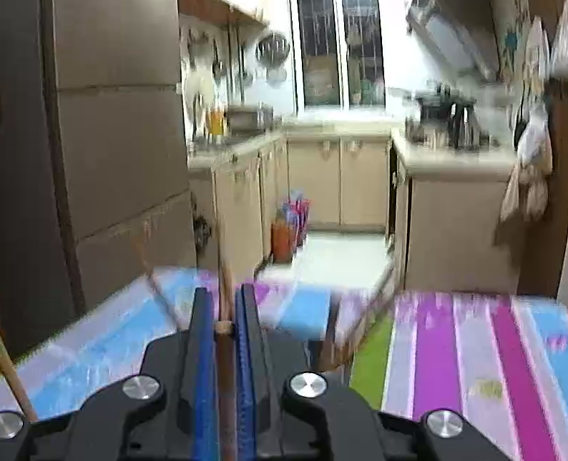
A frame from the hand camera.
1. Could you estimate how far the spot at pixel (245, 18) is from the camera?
approx. 295 cm
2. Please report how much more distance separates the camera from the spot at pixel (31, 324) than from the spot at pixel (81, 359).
approx. 51 cm
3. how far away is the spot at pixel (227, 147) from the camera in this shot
approx. 231 cm
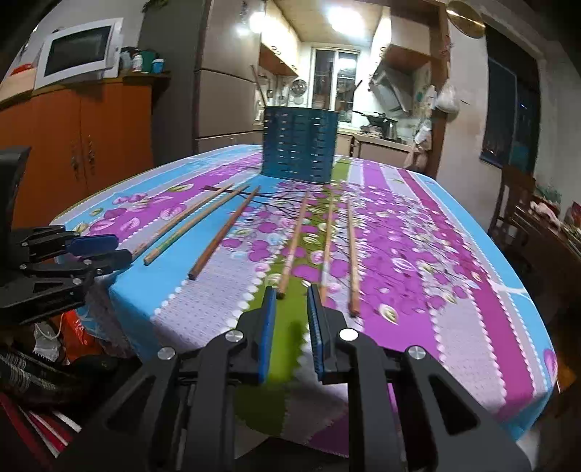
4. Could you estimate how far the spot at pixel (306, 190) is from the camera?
approx. 37 cm
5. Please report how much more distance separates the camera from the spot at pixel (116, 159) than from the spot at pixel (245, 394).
approx. 61 cm
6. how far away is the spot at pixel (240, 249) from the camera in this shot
approx. 21 cm
